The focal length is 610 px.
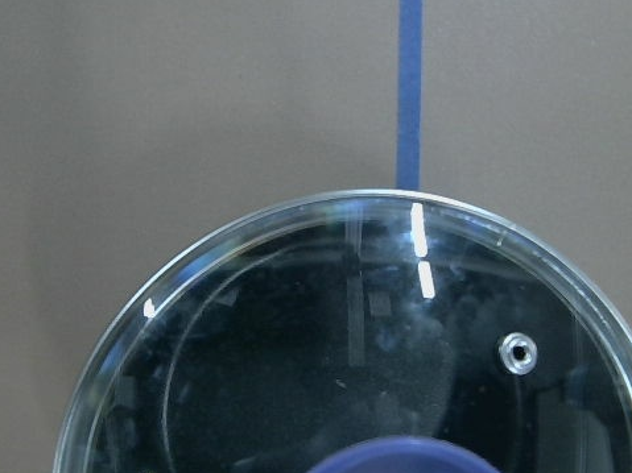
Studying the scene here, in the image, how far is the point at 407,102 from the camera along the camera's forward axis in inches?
10.24

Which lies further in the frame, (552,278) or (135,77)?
(135,77)

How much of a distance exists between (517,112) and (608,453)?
14.2 centimetres

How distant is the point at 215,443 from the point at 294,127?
12.9 centimetres

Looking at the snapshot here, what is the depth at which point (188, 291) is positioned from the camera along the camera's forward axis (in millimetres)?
210

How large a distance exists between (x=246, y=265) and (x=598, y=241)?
6.08 inches

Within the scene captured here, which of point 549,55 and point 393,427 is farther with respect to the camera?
point 549,55

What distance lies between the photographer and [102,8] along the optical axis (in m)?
0.257

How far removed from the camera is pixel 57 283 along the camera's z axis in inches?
9.97

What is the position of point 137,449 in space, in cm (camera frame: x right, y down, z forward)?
(-6.1, 7.3, 21.2)

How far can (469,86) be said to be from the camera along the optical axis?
26.1 cm

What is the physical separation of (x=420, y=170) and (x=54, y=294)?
0.521 ft

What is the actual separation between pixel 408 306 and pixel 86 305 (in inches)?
5.12

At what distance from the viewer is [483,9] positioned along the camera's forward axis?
0.860 feet

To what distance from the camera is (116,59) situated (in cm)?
25.6

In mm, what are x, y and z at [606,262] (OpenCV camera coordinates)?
(127, 11, 261)

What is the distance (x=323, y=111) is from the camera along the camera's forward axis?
0.849ft

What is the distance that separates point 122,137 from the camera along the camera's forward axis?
25.6 centimetres

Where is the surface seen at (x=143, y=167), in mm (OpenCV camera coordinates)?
(-71, -28, 256)

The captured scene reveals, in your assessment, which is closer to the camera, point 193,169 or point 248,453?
point 248,453

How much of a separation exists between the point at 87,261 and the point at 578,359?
0.643ft
